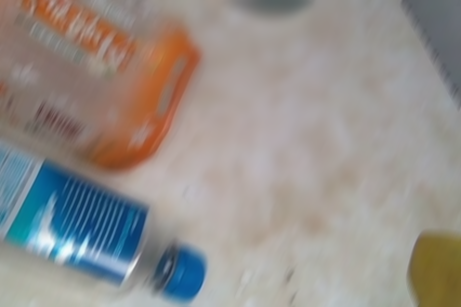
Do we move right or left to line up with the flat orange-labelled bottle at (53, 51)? To center on the flat orange-labelled bottle at (53, 51), the arm must translate left.
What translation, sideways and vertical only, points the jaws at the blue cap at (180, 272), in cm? Before approaching the blue cap at (180, 272), the arm must first move 1.1 cm to the left and 12.6 cm down.
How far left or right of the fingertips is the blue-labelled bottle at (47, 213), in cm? With respect to the gripper tips, the lateral displacement of the blue-labelled bottle at (47, 213) is 7.3 cm to the left.
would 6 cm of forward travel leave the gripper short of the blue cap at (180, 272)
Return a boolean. True
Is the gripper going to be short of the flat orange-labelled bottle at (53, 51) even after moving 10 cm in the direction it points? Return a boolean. True
